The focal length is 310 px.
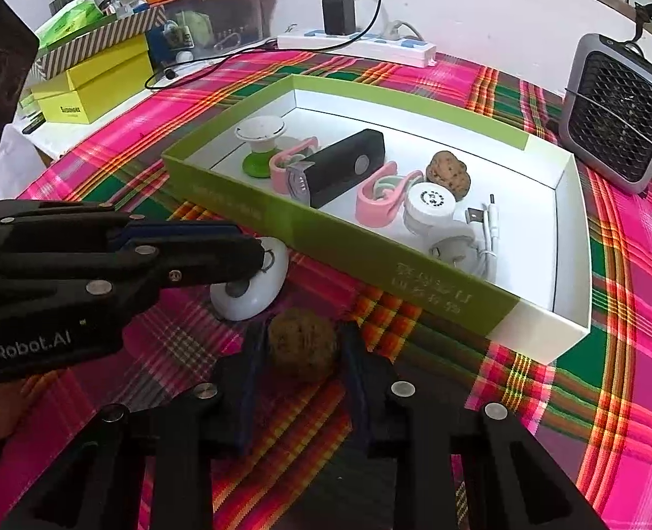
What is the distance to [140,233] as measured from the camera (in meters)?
0.10

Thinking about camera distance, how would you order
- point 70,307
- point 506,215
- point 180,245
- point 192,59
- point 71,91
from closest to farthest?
point 70,307, point 180,245, point 506,215, point 71,91, point 192,59

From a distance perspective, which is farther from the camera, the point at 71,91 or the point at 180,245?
the point at 71,91

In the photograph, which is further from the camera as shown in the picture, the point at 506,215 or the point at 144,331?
the point at 506,215

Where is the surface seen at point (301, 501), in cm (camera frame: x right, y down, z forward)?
(-0.7, 8.9, 9.2)

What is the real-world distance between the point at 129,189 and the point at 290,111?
0.16 m

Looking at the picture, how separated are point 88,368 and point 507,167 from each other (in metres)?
0.30

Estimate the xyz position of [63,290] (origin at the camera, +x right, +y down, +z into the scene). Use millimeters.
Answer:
(-65, 7, 58)

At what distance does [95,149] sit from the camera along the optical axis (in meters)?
0.27

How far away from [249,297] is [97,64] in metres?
0.44

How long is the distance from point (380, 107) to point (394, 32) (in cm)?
27.3

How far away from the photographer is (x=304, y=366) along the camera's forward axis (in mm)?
106

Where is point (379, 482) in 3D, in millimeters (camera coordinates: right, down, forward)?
(22, 82, 96)

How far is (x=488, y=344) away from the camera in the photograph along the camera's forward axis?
127 mm

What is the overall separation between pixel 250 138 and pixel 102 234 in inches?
4.21

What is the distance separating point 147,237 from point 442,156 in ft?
0.53

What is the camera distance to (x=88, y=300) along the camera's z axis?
59 mm

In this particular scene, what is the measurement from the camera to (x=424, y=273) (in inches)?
4.74

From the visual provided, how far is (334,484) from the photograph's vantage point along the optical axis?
3.78 inches

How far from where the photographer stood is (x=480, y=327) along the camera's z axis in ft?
0.41

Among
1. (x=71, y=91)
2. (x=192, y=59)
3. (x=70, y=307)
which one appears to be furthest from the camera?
(x=192, y=59)

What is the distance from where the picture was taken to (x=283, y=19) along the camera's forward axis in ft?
1.64

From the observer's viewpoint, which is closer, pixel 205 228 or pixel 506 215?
pixel 205 228
